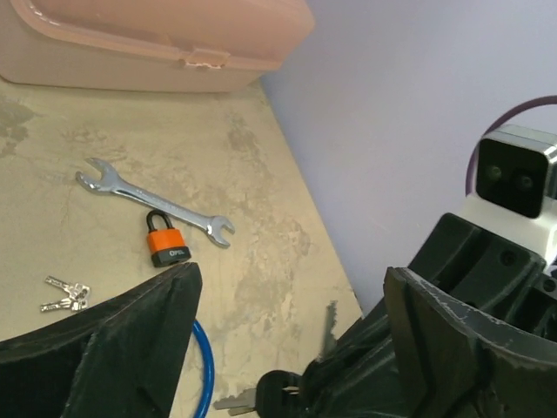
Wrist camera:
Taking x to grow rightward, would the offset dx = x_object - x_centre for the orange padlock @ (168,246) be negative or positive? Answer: Negative
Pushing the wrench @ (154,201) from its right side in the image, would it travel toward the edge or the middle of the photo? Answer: The edge
